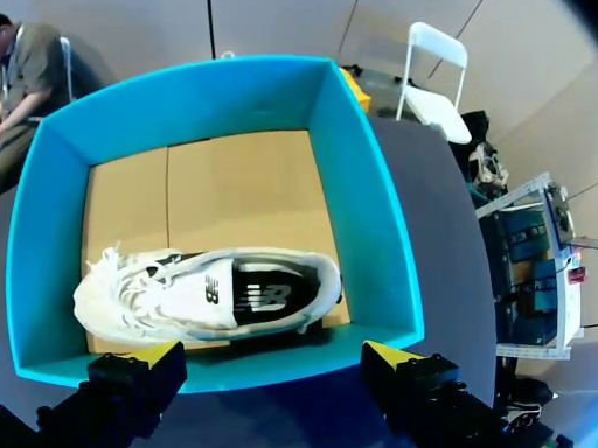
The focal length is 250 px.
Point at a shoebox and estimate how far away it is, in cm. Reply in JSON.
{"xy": [231, 131], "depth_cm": 31.6}
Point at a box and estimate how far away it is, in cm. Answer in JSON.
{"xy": [190, 103], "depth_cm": 24.6}
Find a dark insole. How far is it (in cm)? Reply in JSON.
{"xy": [265, 295], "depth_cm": 24.4}
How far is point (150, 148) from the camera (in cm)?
30.7
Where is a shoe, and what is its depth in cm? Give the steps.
Location: (231, 294)
Endpoints: (206, 252), (207, 341)
Size in the image = √((207 − 206)² + (341 − 252)²) = 89 px
Real size ≈ 6.9 cm
Depth = focal length × real size ÷ size in the image = 250 × 6.9 ÷ 89 = 19.4 cm
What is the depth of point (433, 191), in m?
0.348
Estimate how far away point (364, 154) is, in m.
0.200
